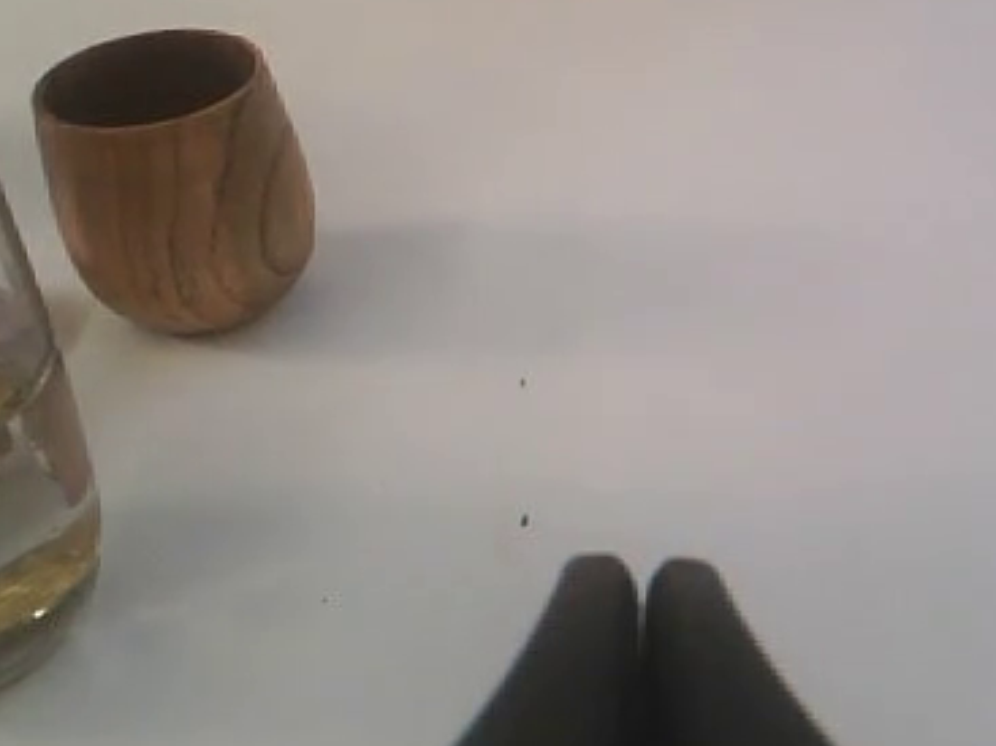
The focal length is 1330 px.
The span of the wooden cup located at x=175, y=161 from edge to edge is 7.2 centimetres.
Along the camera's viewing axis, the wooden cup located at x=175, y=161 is 38.0 centimetres out.
